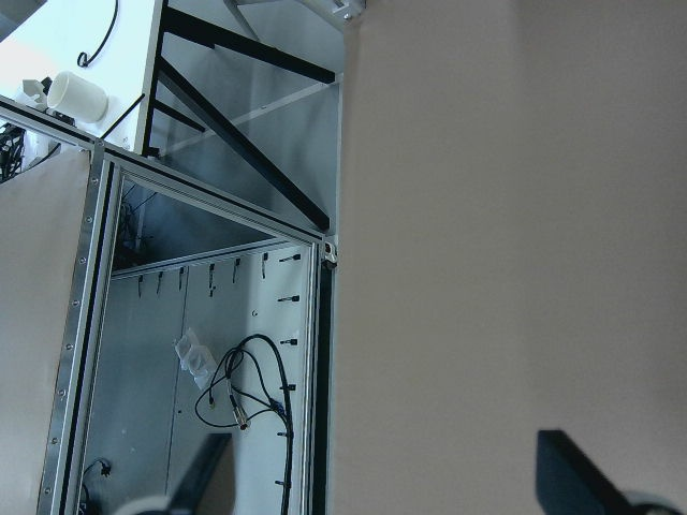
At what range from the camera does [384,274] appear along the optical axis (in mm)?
521

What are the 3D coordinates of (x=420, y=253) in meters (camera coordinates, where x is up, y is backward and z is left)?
(0.007, -0.504, -0.077)

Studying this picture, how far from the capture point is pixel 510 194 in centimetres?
46.3

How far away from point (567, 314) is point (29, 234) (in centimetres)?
93.2

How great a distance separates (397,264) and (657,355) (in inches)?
9.40

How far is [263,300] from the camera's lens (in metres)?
1.24

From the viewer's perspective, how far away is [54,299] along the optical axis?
32.12 inches

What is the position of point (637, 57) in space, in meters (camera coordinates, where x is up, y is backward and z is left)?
(0.173, -0.422, -0.249)

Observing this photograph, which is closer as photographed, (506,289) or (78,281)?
(506,289)

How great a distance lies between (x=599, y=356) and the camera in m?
0.39

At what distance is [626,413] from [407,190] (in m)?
0.28

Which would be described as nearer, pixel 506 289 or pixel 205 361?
pixel 506 289

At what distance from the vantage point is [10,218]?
100.0 cm

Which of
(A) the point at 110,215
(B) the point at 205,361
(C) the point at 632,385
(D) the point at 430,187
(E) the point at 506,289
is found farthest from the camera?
(B) the point at 205,361

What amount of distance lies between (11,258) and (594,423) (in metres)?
1.00

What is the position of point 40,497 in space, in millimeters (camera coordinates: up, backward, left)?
(-345, -721, 442)

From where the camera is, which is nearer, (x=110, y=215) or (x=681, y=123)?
(x=681, y=123)

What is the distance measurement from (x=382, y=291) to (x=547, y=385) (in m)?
0.18

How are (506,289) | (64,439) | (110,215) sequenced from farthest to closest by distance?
(110,215) > (64,439) > (506,289)

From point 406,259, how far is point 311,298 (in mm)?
663

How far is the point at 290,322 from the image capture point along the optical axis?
117.0 centimetres

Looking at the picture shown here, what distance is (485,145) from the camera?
1.597 ft

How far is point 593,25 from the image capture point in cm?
44.9
